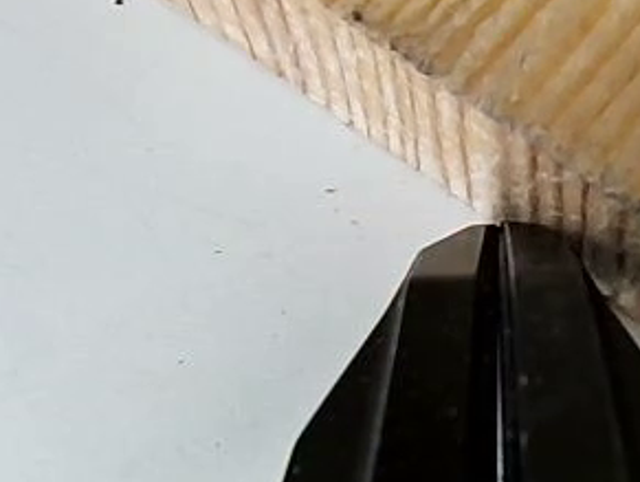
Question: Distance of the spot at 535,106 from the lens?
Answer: 3.1 in

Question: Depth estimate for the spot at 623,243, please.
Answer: 3.1 in

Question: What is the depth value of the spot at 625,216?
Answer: 3.0 in

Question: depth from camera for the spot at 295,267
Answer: 4.1 in

